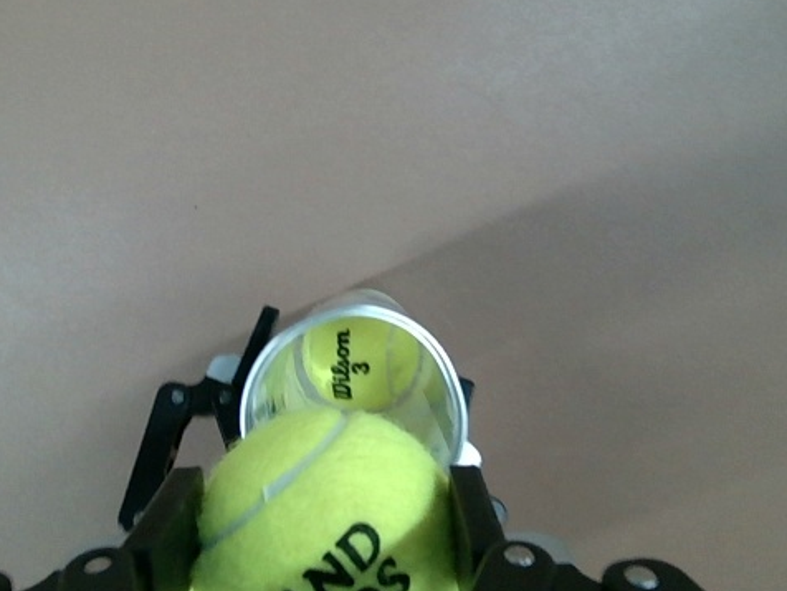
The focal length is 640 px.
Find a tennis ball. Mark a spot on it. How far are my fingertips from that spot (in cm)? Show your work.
Where the fingertips would meet: at (325, 492), depth ≈ 16.4 cm
Tennis ball: at (323, 538), depth ≈ 12.2 cm
Ahead = object depth - fingertip depth = 12.2 - 16.4 = -4.2 cm
Right of the fingertips ≈ 0.2 cm
Down from the fingertips ≈ -0.6 cm
Distance = √(ahead² + right² + down²) = √((-4.2)² + 0.2² + (-0.6)²) = 4.2 cm
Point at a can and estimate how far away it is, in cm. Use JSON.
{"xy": [267, 376], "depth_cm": 18.1}
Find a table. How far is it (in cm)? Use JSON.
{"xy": [331, 58], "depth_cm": 39.8}
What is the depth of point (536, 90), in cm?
39.8
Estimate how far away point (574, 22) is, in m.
0.39
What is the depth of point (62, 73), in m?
0.40
